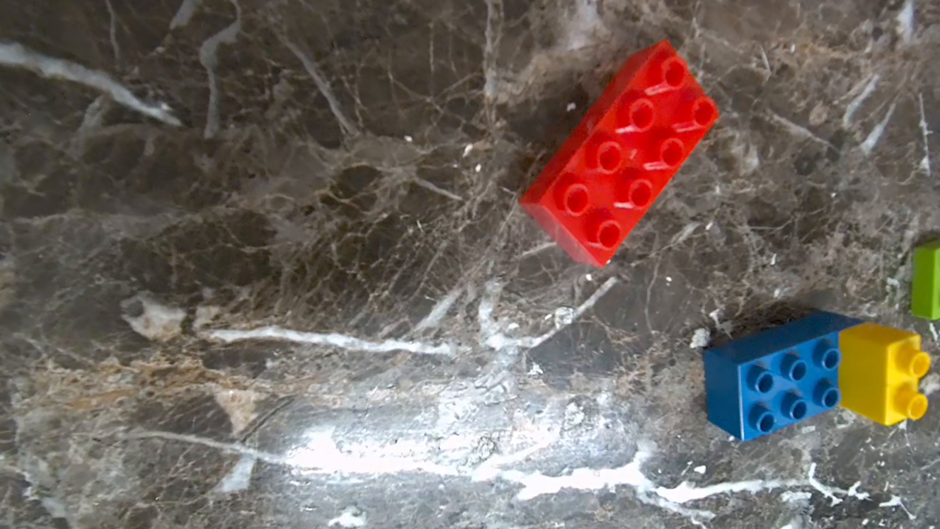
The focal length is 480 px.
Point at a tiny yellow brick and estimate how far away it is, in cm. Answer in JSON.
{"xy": [884, 364], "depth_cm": 17.8}
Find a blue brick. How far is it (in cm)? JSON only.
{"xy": [771, 373], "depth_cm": 18.3}
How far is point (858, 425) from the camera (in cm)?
23.4
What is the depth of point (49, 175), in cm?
13.3
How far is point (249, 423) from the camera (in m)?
0.159
